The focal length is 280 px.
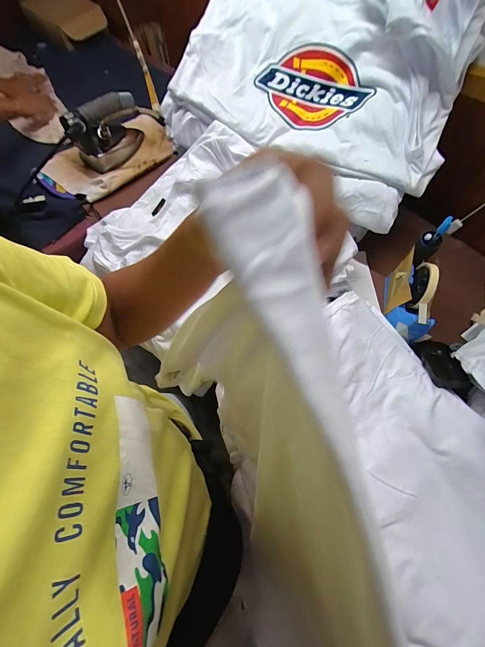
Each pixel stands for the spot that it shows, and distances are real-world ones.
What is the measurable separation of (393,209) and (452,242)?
0.272 m

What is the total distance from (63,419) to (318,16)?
0.806 m

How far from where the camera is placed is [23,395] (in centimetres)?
15.8

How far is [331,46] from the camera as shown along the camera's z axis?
0.553m

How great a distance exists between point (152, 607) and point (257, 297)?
0.213 m

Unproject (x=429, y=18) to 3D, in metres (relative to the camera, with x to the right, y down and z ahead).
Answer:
(0.296, -0.485, 0.445)

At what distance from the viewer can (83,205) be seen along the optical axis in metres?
0.730

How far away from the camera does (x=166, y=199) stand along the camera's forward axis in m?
0.581

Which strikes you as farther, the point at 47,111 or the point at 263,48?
the point at 47,111

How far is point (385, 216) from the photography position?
0.528 m

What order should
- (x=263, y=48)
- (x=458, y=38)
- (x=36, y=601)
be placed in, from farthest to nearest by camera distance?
(x=263, y=48), (x=458, y=38), (x=36, y=601)

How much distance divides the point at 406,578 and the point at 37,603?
16.26 inches

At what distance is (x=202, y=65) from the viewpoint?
570 mm

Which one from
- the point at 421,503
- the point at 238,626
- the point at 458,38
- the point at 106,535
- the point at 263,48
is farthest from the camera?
the point at 238,626

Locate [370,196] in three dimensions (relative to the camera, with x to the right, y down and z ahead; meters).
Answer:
(0.244, -0.243, 0.534)

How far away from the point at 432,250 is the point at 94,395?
58.9cm

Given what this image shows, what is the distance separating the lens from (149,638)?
16.7cm

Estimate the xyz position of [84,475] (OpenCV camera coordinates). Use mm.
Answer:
(-98, 94, 173)

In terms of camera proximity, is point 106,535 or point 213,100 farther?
point 213,100

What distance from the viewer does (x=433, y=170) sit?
52.4 cm

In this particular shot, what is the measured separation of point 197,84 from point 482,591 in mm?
911

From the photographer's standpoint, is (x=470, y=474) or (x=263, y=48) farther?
(x=263, y=48)

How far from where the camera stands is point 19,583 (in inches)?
5.16
